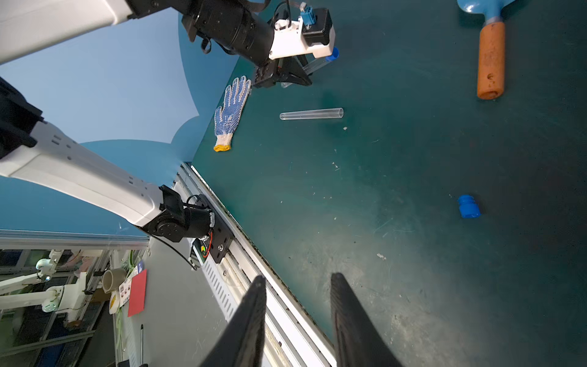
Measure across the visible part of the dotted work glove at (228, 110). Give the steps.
True size ≈ 21.9 cm
Endpoints: (215, 150), (241, 76)
Size in the image = √((241 − 215)² + (150 − 76)²) = 78 px
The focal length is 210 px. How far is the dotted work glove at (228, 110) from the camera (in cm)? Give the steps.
Depth = focal length × true size ÷ size in the image = 210 × 21.9 ÷ 78 = 59.0 cm
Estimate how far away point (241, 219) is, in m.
0.450
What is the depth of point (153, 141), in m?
0.618
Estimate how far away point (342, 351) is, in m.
0.065
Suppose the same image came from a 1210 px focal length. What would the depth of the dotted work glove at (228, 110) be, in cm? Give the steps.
Depth = focal length × true size ÷ size in the image = 1210 × 21.9 ÷ 78 = 339.7 cm
